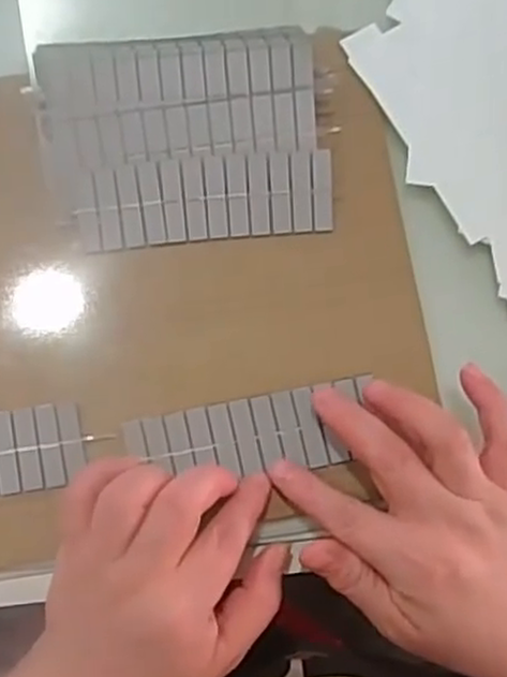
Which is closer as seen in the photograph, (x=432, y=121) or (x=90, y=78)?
(x=90, y=78)

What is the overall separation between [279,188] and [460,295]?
0.349 feet

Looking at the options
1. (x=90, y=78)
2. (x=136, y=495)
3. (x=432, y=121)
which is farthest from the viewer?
(x=432, y=121)

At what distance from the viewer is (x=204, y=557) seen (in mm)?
325

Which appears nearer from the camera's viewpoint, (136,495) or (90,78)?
(136,495)

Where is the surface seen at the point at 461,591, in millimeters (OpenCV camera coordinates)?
(89, 110, 331)

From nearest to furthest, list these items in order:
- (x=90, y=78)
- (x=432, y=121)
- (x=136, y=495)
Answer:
(x=136, y=495) → (x=90, y=78) → (x=432, y=121)

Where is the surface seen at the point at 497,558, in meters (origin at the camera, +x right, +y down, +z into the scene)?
(0.108, 0.098, 0.343)

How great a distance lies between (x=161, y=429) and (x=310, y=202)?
0.446ft

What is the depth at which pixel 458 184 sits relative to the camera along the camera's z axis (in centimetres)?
41.4

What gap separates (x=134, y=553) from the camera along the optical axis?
1.029 feet

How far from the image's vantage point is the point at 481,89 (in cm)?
42.8

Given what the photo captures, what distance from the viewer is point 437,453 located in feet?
1.144

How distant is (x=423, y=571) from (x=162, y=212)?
208mm

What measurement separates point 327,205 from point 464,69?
0.106m

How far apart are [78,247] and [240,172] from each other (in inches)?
3.44

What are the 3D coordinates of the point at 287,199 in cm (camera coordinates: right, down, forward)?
(1.6, -6.7, 39.9)

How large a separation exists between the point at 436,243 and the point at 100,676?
0.265m

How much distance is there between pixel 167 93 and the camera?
1.258ft

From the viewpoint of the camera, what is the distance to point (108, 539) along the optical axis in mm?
313

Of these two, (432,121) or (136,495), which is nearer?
(136,495)

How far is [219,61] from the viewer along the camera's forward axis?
386 millimetres

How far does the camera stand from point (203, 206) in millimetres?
393
